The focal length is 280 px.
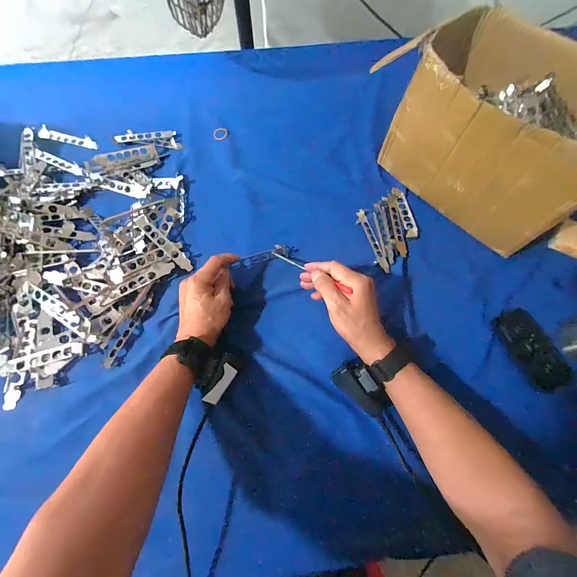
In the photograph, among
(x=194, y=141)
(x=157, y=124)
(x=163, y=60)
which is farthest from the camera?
(x=163, y=60)

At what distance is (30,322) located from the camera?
0.41m

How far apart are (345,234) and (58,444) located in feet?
1.71

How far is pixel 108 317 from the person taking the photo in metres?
0.42

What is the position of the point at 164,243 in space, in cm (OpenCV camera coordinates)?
(-20.4, -7.3, 45.9)

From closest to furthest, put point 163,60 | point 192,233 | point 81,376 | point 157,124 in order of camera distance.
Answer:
point 81,376, point 192,233, point 157,124, point 163,60

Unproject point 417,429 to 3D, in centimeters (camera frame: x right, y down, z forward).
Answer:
(15.3, 16.7, 33.1)

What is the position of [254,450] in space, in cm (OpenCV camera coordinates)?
(-4.6, 21.5, 37.0)

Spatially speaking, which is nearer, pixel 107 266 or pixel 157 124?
pixel 107 266

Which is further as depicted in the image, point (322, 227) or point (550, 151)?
point (322, 227)

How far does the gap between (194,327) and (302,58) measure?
2.325ft

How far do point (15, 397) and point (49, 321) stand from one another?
0.349ft

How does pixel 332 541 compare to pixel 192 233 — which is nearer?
pixel 332 541

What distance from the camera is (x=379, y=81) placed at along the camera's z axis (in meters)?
0.64

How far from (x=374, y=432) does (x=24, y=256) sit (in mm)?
594

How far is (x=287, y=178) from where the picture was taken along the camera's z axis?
540 mm

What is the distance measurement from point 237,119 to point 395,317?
53.3cm

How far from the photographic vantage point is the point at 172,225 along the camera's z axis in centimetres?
48.3

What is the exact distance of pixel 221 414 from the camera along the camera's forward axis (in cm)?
36.9

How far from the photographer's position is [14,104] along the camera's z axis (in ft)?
2.17

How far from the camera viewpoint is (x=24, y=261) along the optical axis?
448 millimetres

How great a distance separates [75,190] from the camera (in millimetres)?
520

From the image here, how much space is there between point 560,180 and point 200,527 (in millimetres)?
604
